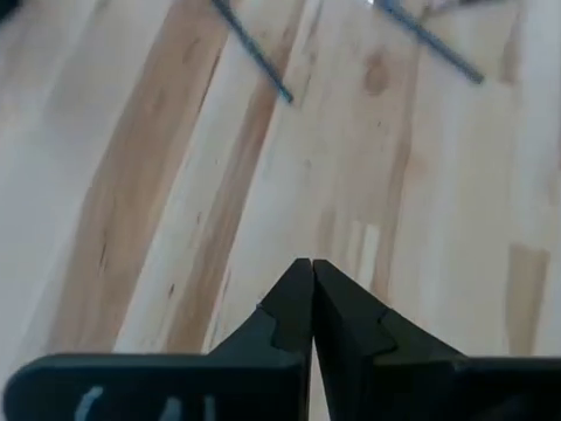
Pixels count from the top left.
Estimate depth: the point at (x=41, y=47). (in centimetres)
23.2 cm
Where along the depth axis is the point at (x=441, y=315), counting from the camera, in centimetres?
23.5 cm
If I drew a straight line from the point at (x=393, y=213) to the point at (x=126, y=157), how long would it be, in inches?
6.7 in
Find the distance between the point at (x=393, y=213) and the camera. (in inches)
9.7 in
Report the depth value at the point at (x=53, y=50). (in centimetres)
23.2 cm
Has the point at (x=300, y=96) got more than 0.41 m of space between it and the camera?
No
